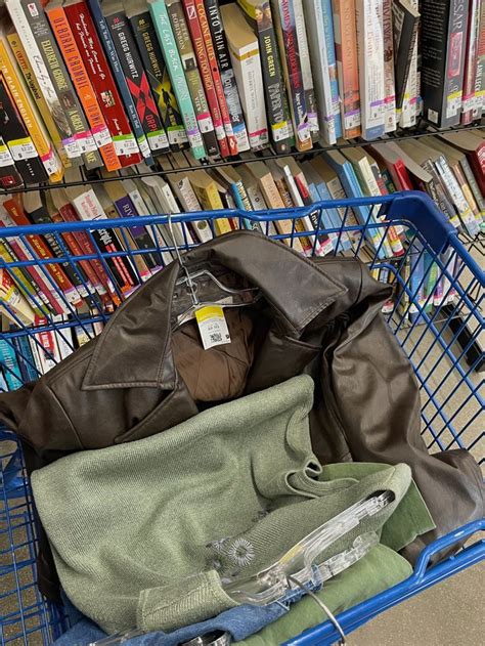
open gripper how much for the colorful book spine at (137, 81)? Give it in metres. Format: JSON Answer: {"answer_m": 0.03}
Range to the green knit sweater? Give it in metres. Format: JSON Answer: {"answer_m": 1.22}
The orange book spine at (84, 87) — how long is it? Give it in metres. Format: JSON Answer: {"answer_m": 0.26}
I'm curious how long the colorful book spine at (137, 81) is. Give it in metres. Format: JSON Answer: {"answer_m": 0.24}
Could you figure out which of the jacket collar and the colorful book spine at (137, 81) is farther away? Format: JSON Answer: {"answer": "colorful book spine"}
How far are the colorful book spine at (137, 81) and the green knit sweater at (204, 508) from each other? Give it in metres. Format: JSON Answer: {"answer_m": 0.65}
